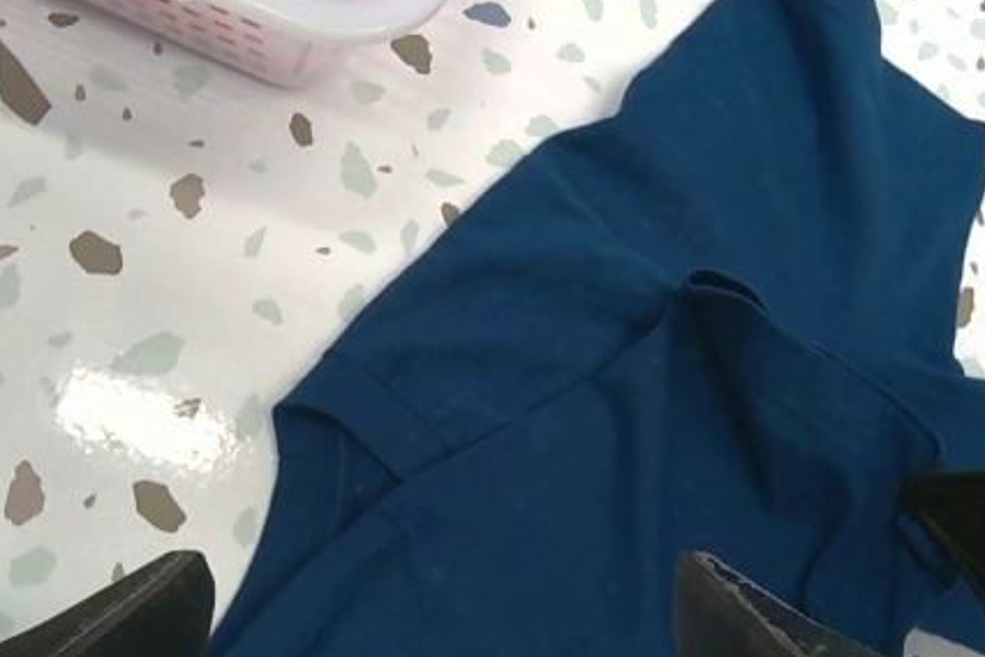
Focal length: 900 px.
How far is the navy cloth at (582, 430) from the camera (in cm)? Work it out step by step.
Actual size ≈ 25.1 cm
Edge pixels: (385, 291), (897, 653)
Size in pixels = sqrt((897 - 385)^2 + (653 - 291)^2) = 627 px
Distance = focal length * actual size / size in pixels = 900 * 25.1 / 627 = 36.0 cm
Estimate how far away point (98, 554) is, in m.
0.299
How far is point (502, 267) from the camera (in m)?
0.348
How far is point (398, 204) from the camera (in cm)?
34.9
